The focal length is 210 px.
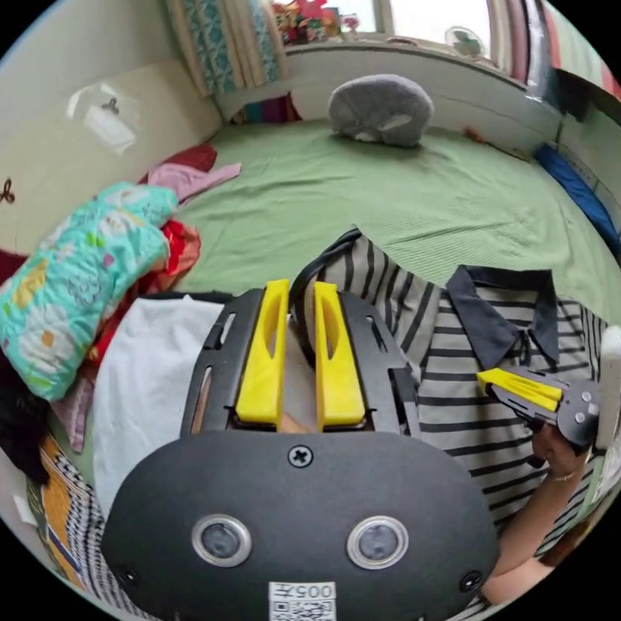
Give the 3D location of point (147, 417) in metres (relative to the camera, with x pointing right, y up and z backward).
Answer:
(-0.143, -0.098, -0.142)

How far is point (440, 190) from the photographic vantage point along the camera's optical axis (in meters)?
0.527

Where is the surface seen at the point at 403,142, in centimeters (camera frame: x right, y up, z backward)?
(40.9, 71.1, -68.7)

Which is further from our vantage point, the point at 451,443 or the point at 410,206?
the point at 410,206

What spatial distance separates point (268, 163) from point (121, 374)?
840 millimetres

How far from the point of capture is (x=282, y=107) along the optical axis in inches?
35.84

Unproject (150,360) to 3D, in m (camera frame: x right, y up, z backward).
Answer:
(-0.151, -0.051, -0.165)

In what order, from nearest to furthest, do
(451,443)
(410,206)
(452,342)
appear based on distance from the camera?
(451,443) < (452,342) < (410,206)

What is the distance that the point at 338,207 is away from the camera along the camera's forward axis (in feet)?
1.646

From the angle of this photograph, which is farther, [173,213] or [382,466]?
[173,213]

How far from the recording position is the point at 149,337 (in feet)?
0.584

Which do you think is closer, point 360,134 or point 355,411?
point 355,411

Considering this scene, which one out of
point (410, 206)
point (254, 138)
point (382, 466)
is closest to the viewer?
point (382, 466)

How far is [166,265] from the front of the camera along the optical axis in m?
0.439

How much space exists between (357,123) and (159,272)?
3.056ft

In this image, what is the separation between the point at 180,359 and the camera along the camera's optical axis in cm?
17.1

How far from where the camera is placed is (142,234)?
35.6 cm

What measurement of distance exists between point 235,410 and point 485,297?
1.465 feet

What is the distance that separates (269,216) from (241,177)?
31.0 centimetres

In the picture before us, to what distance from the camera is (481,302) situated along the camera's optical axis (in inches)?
12.40

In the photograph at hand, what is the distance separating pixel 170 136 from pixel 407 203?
1.149m

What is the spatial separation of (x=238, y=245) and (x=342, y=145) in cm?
66.5

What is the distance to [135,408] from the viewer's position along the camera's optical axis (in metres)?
0.141
